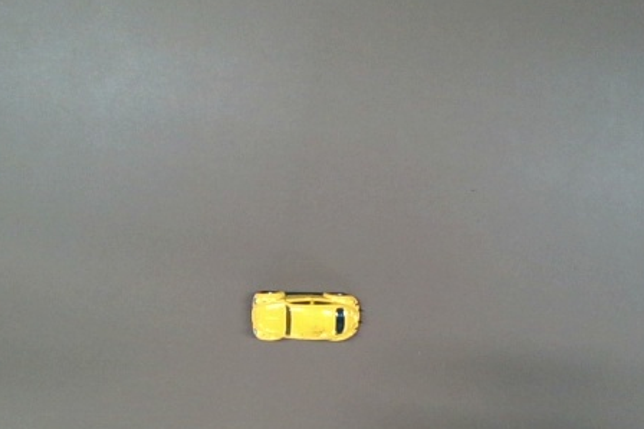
Prompt: Longest visible extent of the small yellow car? Answer in centimeters. Leave out the unit.
Response: 10.6

Prompt: Tell me how wide the small yellow car is. Answer in centimeters. Leave out the unit.
Response: 4.6

Prompt: From where this photo was taken, how far away is the small yellow car? Answer in centimeters. Leave out the unit.
Response: 52.8

